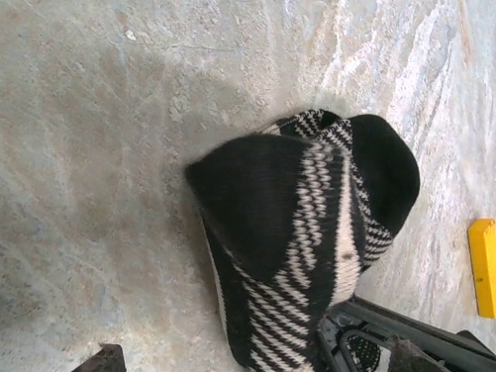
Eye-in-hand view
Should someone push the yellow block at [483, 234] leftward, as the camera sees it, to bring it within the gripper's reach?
Yes

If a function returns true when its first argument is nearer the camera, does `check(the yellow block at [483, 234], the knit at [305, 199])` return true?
No

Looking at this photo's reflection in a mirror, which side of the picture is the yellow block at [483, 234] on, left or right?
Left

